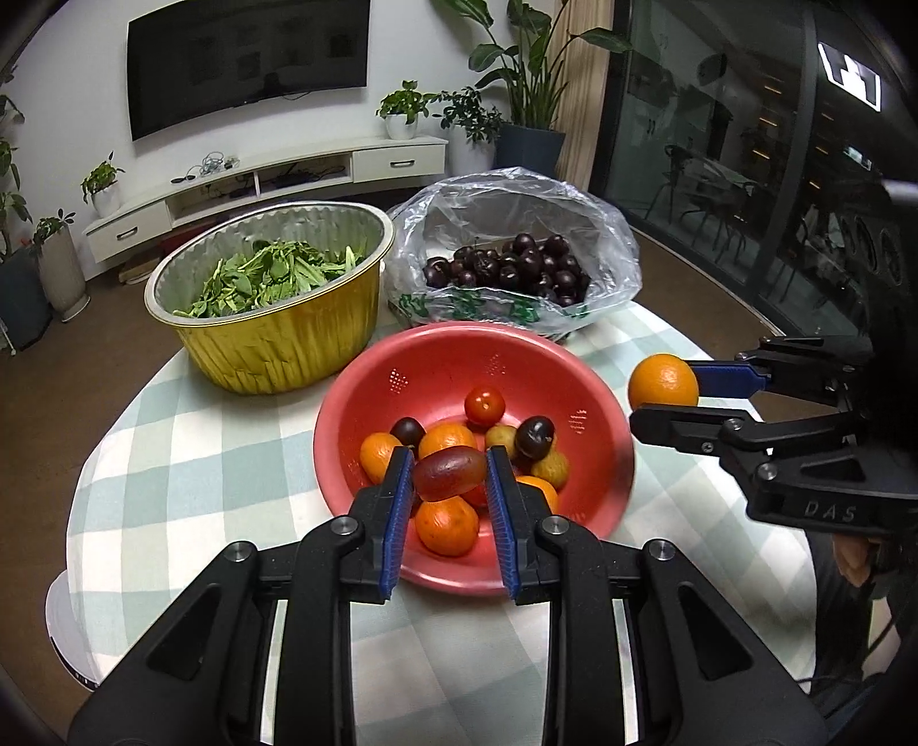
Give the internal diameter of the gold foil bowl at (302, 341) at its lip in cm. 23.4
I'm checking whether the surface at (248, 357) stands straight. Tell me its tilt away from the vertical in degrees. 12
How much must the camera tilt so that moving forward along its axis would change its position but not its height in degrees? 45
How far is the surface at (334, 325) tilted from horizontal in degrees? 82
